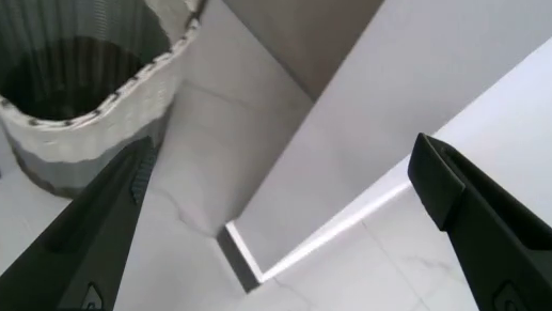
Q1. Range to point x=413, y=53 (inches)?
A1. approximately 12.6 inches

Q2. How far from the camera would you say point x=91, y=30 is (inches)?
A2. approximately 31.4 inches

Q3. What is the true 3D distance from point x=458, y=226 to point x=403, y=264 (inches)?
A3. approximately 35.9 inches

Q4. Let me know the depth of point x=403, y=264. (in inches)
A4. approximately 38.9 inches

Q5. How far is point x=444, y=72 from where the picture was taken (inches)?
A5. approximately 12.0 inches

Q6. From the viewpoint of this shot, is point x=458, y=226 under 4 inches away? Reply YES or NO.
A6. NO

Q7. I'd like to know which is nearer the camera: point x=222, y=98 or point x=416, y=76.
A7. point x=416, y=76

